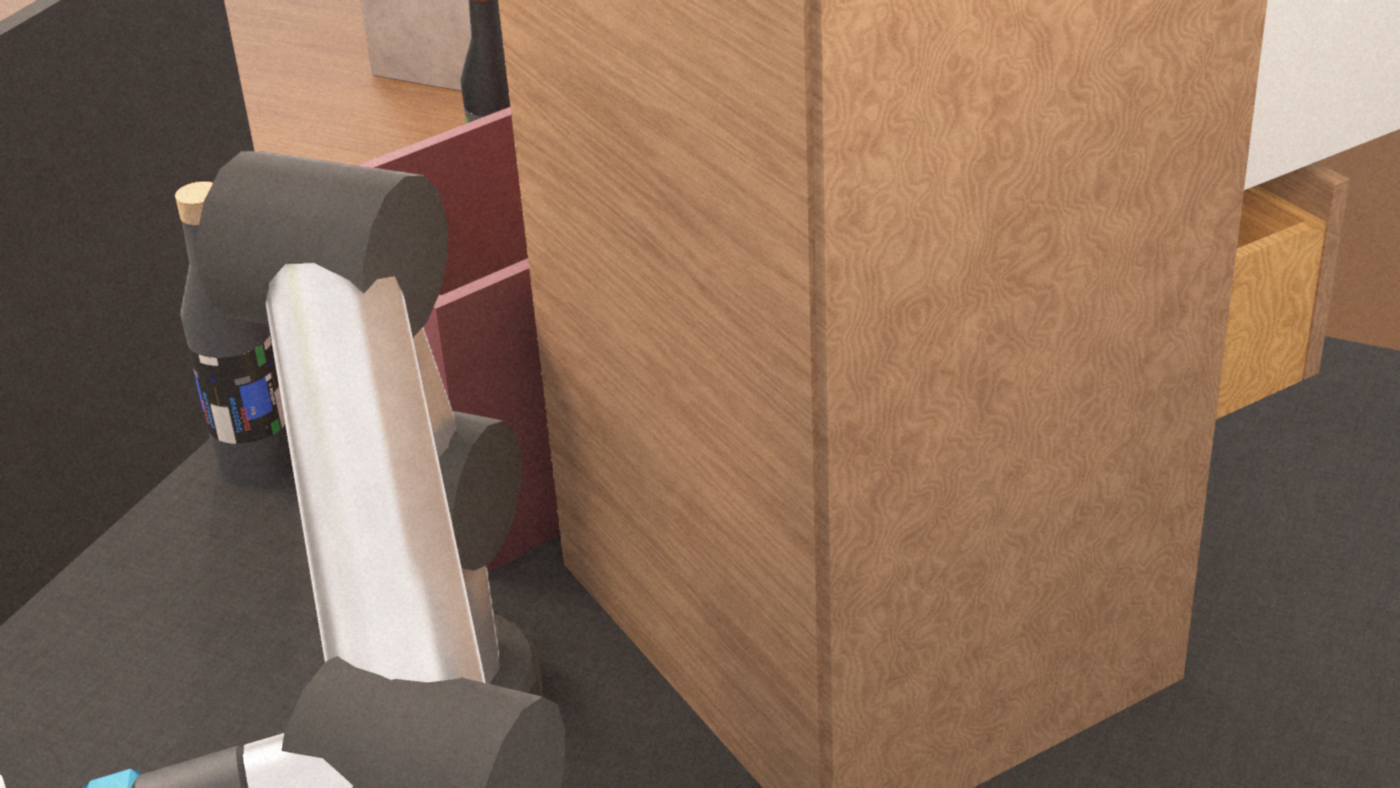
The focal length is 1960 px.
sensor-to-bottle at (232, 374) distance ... 54.6 inches
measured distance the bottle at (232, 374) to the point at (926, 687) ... 22.6 inches
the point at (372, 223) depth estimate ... 37.2 inches
